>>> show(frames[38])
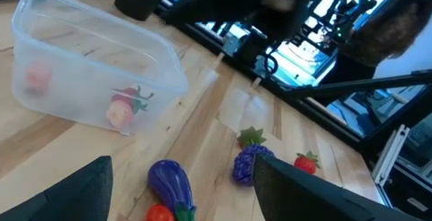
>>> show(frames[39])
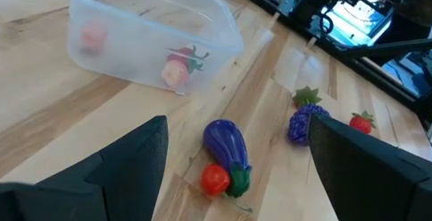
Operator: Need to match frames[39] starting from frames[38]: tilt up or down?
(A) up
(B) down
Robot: B
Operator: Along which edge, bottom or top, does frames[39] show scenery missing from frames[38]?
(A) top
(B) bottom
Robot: B
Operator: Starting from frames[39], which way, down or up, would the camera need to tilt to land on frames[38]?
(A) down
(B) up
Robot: B
